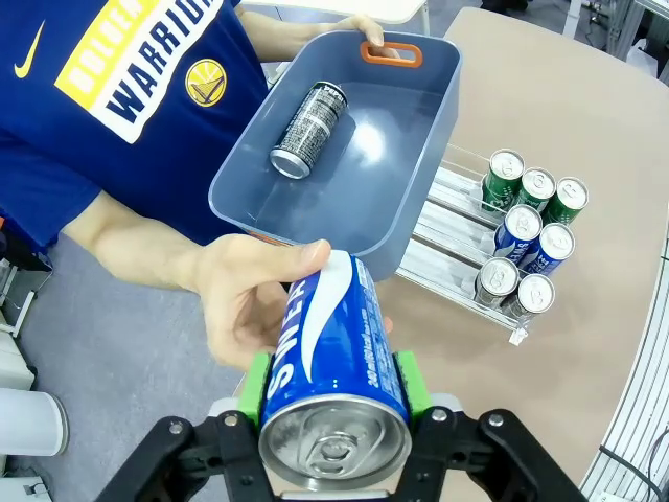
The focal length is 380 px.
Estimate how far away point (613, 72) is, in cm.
64.4
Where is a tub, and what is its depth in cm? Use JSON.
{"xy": [413, 200], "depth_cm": 35.4}
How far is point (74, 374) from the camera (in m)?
1.724
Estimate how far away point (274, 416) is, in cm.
10.2
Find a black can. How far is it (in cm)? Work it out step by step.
Pixel: (310, 128)
Endpoints: (292, 120), (328, 140)
Size in the image = √((328 − 292)² + (140 − 120)²) = 41 px
Real size ≈ 5.2 cm
Distance from the camera = focal length × real size / size in the image = 380 × 5.2 / 41 = 48.2 cm
